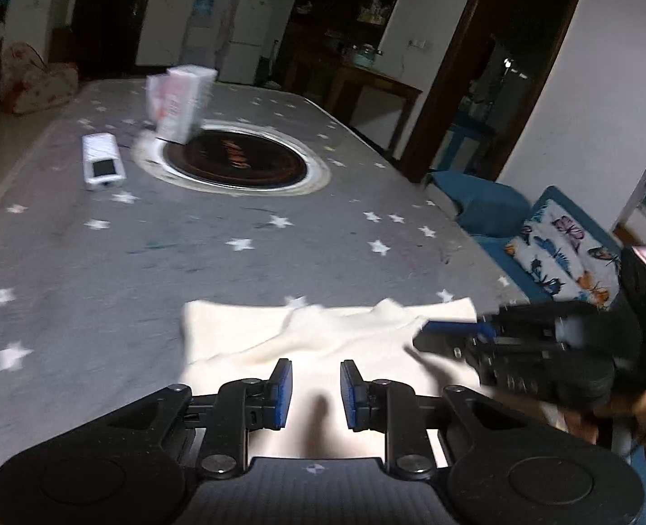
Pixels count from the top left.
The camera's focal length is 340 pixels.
The round dark inset at (238, 158): less than 20 centimeters from camera? (yes/no) Answer: no
Could you check if the butterfly cushion at (559, 257) is closer to the camera than 300 centimeters? (yes/no) Answer: yes
Which sits further from the lens, the white remote-like gadget at (101, 161) or the grey star-print table at (89, 262)? Answer: white remote-like gadget
What depth would a depth sensor at the camera report for the cream garment at (315, 343)? Give it in centimetres. Number only. Answer: 23.0
Let me know how far beyond the blurred white carton at (180, 99) the surface at (532, 128) sits along the viewing direction. Give it in centimetres. Number only. Answer: 120.2
What is the Euclidean distance between the grey star-print table at (89, 262) and the round dark inset at (238, 158)? Give it in centimetres. Number only. Answer: 31.5
